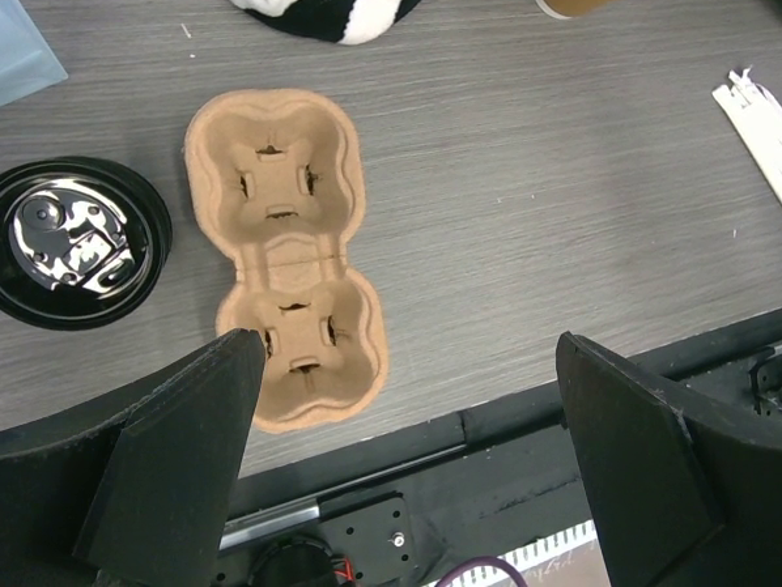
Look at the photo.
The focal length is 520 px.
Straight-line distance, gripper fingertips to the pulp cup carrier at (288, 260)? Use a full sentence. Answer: Right now, the pulp cup carrier at (288, 260) is 7.5 inches from the gripper tips.
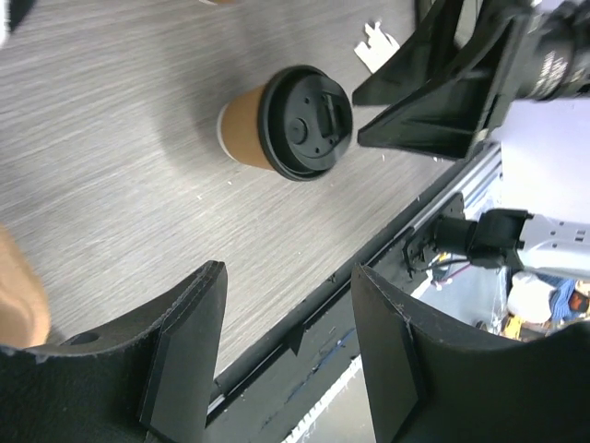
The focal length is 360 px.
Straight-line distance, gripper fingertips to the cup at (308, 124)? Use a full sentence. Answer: Right now, the cup at (308, 124) is 6.0 inches from the gripper tips.
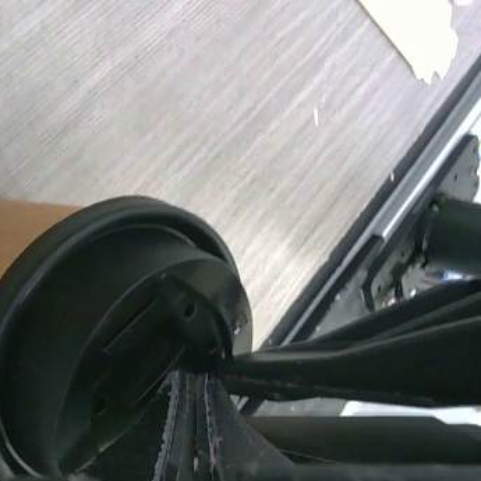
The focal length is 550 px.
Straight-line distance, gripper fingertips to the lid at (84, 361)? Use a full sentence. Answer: Right now, the lid at (84, 361) is 1.5 inches from the gripper tips.
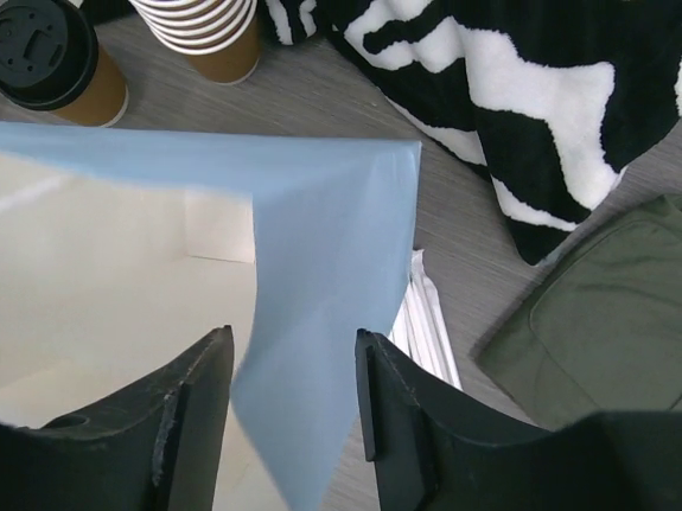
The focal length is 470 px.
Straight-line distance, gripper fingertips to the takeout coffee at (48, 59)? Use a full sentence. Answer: Right now, the takeout coffee at (48, 59) is 13.0 inches from the gripper tips.
